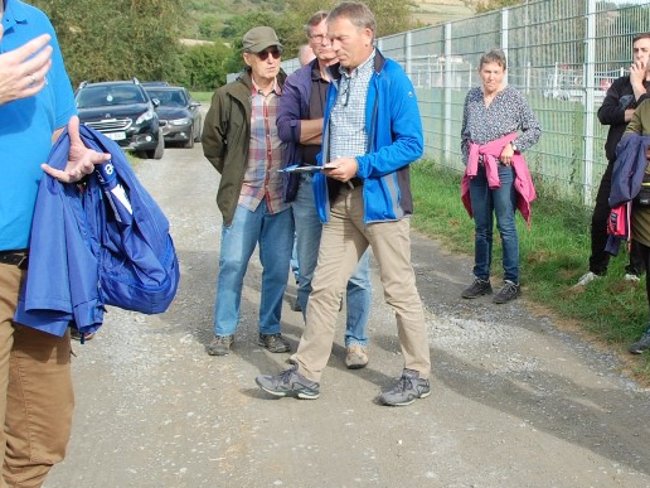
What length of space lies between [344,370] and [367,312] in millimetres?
407

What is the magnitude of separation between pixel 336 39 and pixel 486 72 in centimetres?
283

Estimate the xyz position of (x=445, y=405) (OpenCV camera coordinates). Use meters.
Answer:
(0.67, 0.90, 5.20)

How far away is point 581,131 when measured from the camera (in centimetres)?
935

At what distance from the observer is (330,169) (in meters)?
5.06

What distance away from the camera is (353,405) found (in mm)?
5275

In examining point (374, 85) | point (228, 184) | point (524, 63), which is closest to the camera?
point (374, 85)

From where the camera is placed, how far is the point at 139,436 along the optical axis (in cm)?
497

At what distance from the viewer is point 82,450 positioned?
189 inches

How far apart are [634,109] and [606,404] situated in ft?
7.88

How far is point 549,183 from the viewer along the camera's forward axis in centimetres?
1021

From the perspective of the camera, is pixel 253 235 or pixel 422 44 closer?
pixel 253 235

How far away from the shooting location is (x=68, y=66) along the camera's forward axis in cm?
4256

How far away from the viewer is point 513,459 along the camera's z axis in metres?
4.44

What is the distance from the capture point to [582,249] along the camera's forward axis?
27.3 feet

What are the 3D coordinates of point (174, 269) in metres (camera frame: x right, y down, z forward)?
(-0.52, 0.09, 3.36)

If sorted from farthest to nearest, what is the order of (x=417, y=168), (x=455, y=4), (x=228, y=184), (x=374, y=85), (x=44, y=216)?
(x=455, y=4), (x=417, y=168), (x=228, y=184), (x=374, y=85), (x=44, y=216)

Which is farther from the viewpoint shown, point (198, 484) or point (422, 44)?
point (422, 44)

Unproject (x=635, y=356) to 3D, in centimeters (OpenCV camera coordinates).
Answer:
(198, 72, 583)

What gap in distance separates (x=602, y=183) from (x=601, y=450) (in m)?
2.99

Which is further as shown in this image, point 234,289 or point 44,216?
point 234,289

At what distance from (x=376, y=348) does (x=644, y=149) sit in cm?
219

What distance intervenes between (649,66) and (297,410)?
10.1ft
